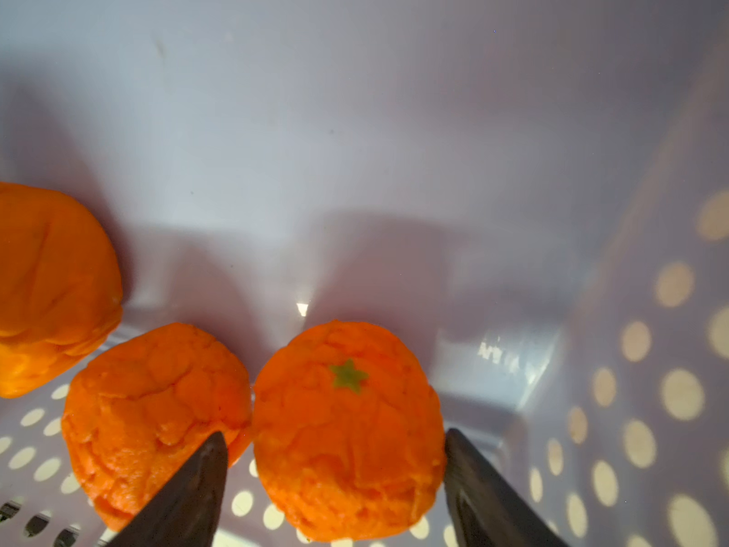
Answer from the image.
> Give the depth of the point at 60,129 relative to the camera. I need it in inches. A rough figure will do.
4 in
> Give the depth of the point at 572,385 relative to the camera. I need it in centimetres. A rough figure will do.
10 cm
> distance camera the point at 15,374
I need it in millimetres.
102 mm
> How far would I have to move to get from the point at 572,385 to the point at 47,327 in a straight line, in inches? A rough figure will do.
7 in
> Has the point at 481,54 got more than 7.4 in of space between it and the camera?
No
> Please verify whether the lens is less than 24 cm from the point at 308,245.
Yes
